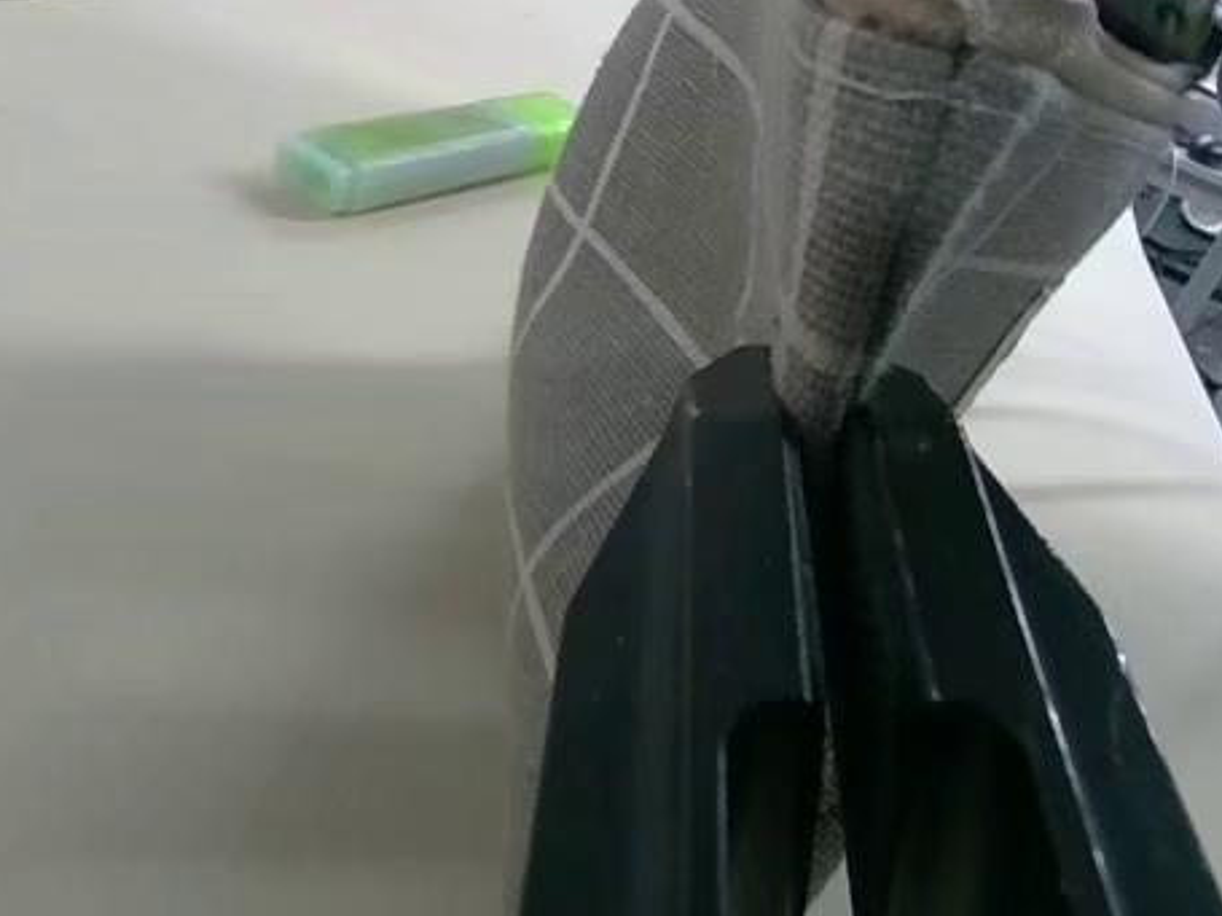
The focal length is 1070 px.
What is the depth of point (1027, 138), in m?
0.072
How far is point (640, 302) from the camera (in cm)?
12.5
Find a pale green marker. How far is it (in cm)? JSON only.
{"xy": [425, 149], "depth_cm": 27.6}
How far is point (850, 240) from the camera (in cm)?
7.2
